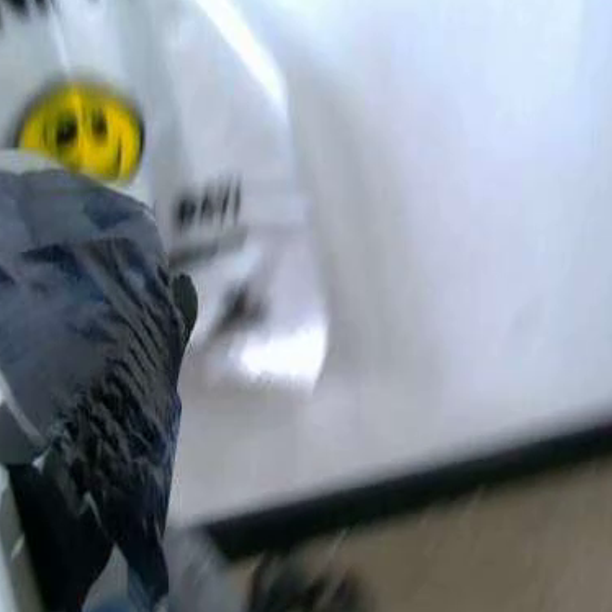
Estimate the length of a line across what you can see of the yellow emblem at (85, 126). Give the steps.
True size ≈ 8.2 cm
Edge pixels: (30, 106), (141, 148)
Size in pixels = sqrt((141 - 30)^2 + (148 - 106)^2) = 119 px
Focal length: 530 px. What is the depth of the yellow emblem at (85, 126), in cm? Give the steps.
Distance from the camera = focal length * true size / size in pixels = 530 * 8.2 / 119 = 36.5 cm
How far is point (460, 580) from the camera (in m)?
0.51
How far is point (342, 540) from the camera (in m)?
0.56
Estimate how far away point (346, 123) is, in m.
0.41
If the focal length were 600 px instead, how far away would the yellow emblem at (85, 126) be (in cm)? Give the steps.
Distance from the camera = focal length * true size / size in pixels = 600 * 8.2 / 119 = 41.3 cm
